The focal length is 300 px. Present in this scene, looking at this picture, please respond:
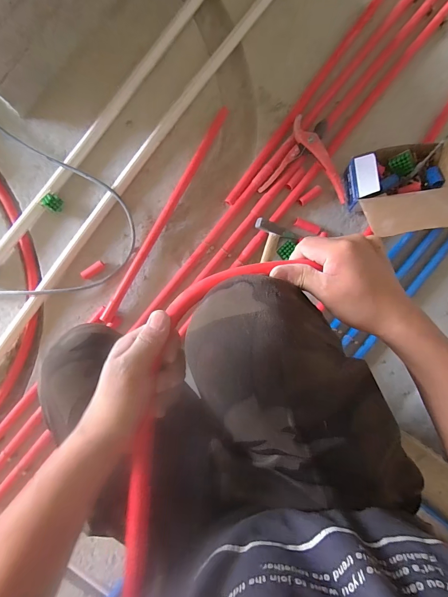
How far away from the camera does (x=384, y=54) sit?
701 mm

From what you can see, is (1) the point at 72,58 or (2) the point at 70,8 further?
(1) the point at 72,58

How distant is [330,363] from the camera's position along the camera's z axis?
0.276 metres

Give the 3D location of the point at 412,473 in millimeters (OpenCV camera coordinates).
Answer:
(216, 200, 345)

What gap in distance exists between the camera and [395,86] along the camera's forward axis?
70.8 centimetres

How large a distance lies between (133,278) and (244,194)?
31.1 centimetres

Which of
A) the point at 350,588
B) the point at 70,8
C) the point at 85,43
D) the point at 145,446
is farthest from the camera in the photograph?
the point at 85,43

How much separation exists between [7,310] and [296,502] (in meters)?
0.688

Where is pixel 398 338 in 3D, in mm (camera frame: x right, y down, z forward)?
(166, 38, 288)

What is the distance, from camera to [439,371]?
0.286m

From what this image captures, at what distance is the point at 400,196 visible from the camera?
606 millimetres

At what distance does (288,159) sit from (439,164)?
31.8cm

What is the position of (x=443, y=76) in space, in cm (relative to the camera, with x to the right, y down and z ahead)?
(51.7, -52.2, 71.0)

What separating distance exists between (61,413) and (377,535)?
35.0 centimetres

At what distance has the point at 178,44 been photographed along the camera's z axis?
0.686 metres

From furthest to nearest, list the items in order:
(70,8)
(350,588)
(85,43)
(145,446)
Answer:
(85,43)
(70,8)
(145,446)
(350,588)

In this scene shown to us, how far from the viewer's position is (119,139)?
0.670m

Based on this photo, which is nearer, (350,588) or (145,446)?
(350,588)

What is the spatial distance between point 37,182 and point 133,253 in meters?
0.266

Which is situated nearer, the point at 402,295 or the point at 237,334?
the point at 237,334

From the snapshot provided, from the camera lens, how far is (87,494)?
0.937ft

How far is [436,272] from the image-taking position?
726 millimetres

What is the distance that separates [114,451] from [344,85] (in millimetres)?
844
